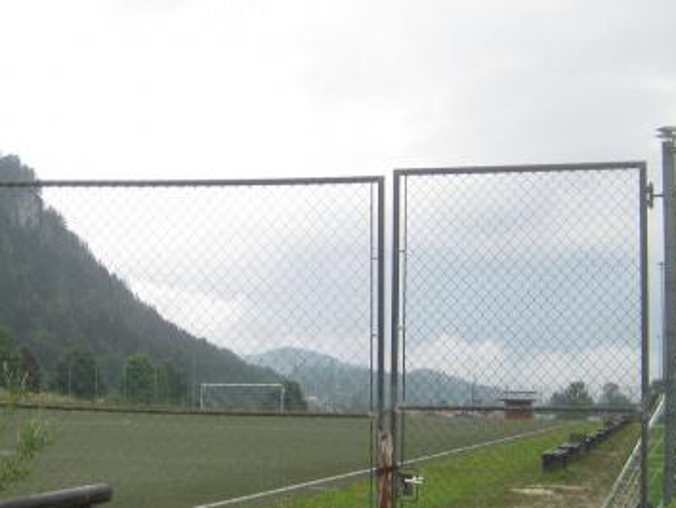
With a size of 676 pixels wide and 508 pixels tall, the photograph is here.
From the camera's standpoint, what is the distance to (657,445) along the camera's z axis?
11.0 meters

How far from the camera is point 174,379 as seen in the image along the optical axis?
280 inches

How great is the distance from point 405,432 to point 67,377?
6.91ft

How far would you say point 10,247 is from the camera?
7668 millimetres

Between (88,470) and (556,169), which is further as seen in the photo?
(88,470)

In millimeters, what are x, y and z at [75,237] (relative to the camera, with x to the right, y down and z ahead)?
(-1582, -99, 7325)

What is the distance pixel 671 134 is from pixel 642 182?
0.29m

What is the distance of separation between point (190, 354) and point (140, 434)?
7.17ft

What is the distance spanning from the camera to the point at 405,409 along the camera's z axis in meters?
6.75

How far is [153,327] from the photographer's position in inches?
286

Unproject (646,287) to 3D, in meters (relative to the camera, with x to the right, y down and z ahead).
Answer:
(1.62, 0.18, 6.60)

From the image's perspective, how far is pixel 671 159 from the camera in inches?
260

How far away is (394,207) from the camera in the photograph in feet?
22.4

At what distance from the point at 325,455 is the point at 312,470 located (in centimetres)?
613

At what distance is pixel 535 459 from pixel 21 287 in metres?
21.2

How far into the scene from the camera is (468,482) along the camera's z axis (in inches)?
820

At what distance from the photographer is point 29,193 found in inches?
293

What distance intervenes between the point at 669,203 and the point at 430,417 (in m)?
1.79

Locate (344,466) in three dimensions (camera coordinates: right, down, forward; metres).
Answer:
(0.15, 4.63, 26.63)

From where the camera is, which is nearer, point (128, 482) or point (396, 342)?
point (396, 342)
